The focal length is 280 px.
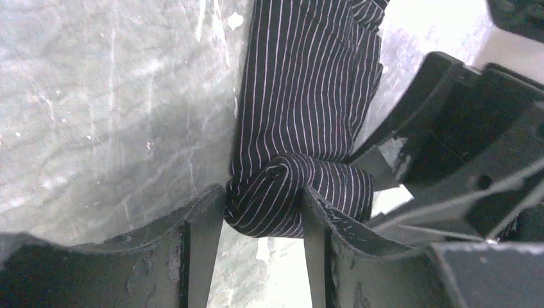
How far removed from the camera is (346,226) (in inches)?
3.49

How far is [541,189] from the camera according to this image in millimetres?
131

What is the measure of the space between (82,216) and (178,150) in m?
0.047

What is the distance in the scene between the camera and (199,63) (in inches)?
5.13

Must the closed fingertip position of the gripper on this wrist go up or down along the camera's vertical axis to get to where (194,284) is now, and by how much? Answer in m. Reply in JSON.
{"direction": "down", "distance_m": 0.027}

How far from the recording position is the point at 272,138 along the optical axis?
0.511 feet

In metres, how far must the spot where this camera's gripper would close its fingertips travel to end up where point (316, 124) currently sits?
0.054

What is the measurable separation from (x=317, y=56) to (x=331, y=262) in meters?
0.128

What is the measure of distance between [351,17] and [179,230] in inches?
6.33

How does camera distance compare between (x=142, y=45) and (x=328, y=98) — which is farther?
(x=328, y=98)

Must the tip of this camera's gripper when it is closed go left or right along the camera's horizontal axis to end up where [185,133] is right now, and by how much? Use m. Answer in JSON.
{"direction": "left", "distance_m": 0.035}

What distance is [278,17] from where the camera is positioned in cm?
14.6

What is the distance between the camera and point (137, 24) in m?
0.110

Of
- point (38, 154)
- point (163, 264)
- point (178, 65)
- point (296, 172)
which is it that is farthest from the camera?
point (296, 172)

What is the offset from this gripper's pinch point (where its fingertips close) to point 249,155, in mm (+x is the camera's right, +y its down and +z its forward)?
(-6, -18, 2)

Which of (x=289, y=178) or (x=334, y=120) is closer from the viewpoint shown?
(x=289, y=178)

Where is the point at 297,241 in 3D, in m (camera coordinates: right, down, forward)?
(0.020, 0.065, 0.209)

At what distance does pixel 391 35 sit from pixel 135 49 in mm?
205

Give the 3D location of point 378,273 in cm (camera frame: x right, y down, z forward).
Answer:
(1.8, 2.0, 4.7)

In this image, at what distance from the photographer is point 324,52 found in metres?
0.166

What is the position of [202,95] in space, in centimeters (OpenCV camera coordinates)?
(-3.3, -2.9, 13.5)

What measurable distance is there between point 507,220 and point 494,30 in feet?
1.274

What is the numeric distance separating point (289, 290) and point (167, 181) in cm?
14.2

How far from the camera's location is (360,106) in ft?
0.629

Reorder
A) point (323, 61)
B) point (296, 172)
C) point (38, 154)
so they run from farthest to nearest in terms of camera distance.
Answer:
point (323, 61) > point (296, 172) > point (38, 154)

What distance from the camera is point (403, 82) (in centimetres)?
26.2

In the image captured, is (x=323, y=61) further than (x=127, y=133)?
Yes
